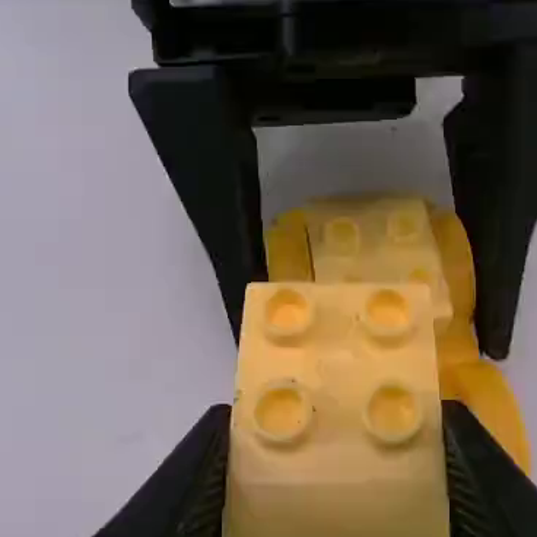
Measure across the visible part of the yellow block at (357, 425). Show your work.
Real size ≈ 3.1 cm
Edges: (232, 425), (439, 425)
Size in the image = 439 - 232 = 207 px
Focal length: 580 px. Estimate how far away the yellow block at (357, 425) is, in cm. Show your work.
Distance from the camera = focal length × real size / size in the image = 580 × 3.1 / 207 = 8.7 cm
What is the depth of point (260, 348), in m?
0.092
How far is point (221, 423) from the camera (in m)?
0.083
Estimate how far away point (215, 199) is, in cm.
12.8
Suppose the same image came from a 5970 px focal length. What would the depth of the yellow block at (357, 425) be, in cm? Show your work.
Distance from the camera = focal length × real size / size in the image = 5970 × 3.1 / 207 = 89.4 cm
